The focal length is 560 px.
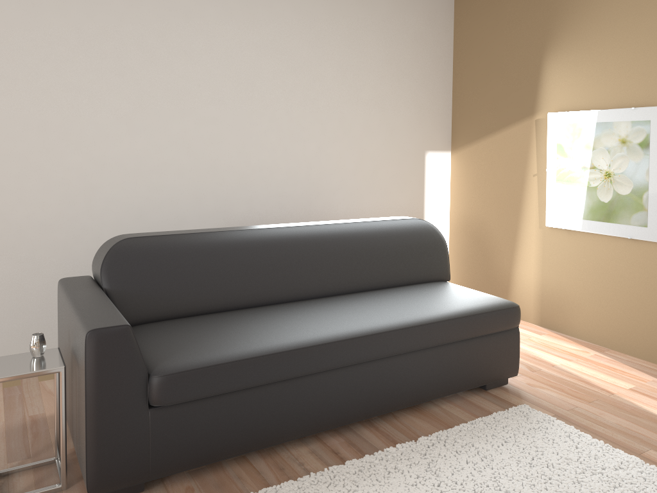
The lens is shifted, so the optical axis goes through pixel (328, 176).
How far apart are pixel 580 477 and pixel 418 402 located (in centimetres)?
78

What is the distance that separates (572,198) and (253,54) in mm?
2420

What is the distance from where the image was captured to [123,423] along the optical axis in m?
2.01

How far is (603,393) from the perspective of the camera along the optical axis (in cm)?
301

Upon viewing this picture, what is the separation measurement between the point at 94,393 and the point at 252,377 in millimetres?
581

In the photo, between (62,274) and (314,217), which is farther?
(314,217)

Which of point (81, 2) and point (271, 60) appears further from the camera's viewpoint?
point (271, 60)

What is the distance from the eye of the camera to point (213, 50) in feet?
12.4

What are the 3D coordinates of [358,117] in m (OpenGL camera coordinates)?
(0.24, 0.46, -4.42)

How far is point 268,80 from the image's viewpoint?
13.1 ft

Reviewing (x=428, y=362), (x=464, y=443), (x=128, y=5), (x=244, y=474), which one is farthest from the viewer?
(x=128, y=5)

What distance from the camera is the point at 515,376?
3.22 m

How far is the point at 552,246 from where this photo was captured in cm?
406

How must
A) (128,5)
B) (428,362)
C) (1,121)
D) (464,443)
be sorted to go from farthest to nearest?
1. (128,5)
2. (1,121)
3. (428,362)
4. (464,443)

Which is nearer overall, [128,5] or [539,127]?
[128,5]

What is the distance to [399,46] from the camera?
4591 millimetres

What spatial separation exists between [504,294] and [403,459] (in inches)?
95.9

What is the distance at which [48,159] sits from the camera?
130 inches

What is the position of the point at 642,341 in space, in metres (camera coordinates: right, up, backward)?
(1.95, -1.02, -3.51)

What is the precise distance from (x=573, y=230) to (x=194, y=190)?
2599mm

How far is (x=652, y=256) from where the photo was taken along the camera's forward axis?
345 centimetres

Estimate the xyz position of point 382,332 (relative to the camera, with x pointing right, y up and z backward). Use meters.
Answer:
(0.24, -0.71, -2.57)

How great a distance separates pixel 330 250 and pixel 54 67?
1.93 m
